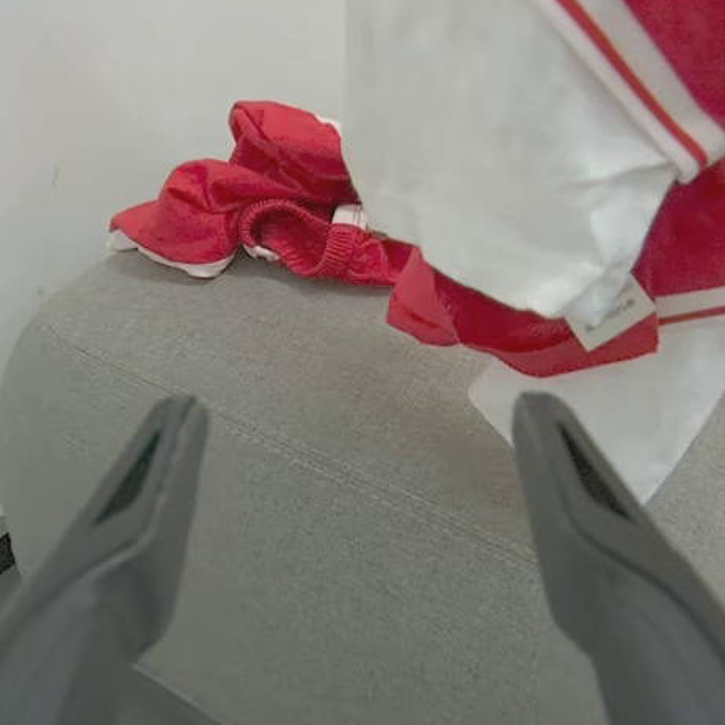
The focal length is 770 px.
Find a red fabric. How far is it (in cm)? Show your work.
Position in the image: (258, 200)
Edge pixels: (261, 246), (277, 104)
Apparent span = sqrt((277 - 261)^2 + (246 - 104)^2) = 143 px
Real span: about 8.9 cm
Distance = focal length * real span / apparent span = 770 * 8.9 / 143 = 47.9 cm
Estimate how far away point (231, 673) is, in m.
0.46
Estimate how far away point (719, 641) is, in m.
0.07
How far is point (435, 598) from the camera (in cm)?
37.5
